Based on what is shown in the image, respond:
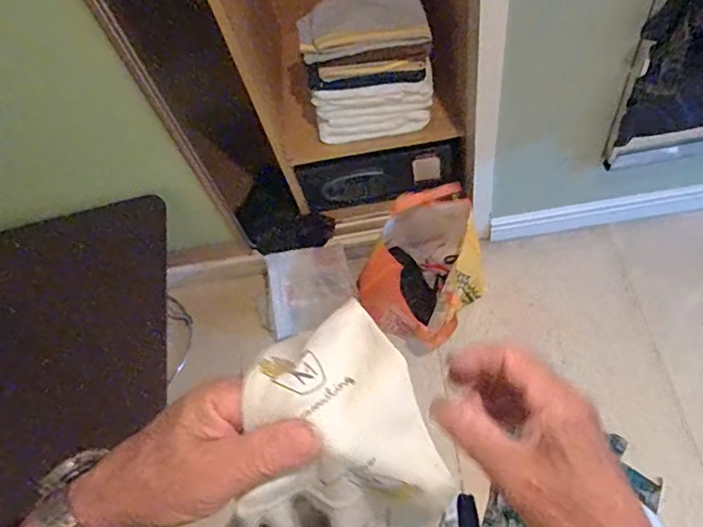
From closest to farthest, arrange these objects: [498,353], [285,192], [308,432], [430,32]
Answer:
1. [308,432]
2. [498,353]
3. [430,32]
4. [285,192]

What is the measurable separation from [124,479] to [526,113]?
1115 mm

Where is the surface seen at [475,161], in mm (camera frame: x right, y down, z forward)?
(297, -244, 1301)

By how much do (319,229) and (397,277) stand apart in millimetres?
322

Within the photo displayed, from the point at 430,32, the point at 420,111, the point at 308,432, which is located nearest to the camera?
the point at 308,432

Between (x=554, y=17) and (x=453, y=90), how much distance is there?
1.111ft

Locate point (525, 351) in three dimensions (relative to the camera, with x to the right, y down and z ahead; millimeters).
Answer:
(462, 233, 1451)

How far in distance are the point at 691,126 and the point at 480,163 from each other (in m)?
0.477

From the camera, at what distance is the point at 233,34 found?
46.31 inches

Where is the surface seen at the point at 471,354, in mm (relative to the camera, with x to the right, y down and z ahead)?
(81, 61, 371)

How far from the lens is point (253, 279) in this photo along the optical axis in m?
1.609

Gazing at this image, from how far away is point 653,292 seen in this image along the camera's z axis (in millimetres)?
1398

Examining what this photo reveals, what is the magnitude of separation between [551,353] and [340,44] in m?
0.934

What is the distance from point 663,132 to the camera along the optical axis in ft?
4.049

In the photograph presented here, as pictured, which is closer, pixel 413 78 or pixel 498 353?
pixel 498 353

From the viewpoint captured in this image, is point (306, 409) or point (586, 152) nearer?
point (306, 409)

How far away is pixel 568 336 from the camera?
144.0 centimetres

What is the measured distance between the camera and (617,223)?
1.532 meters

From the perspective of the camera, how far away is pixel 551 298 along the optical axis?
4.875ft

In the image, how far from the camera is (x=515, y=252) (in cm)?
153.9

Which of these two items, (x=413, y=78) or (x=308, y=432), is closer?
(x=308, y=432)

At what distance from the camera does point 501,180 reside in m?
1.365

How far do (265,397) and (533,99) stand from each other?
1046 mm
